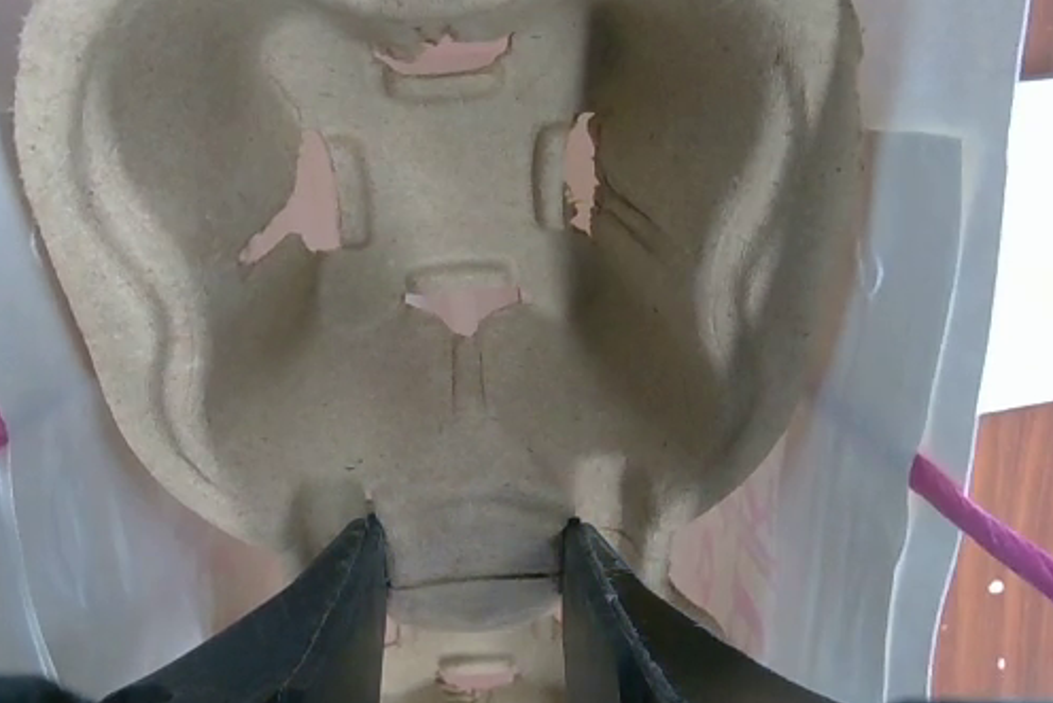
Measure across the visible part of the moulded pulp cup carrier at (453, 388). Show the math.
True size ≈ 10.3 cm
Opposite edges: (105, 388), (805, 388)
Apparent size = 805 − 105 = 700 px
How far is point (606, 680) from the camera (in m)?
0.093
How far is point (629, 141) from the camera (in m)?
0.132
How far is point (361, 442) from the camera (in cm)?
14.2
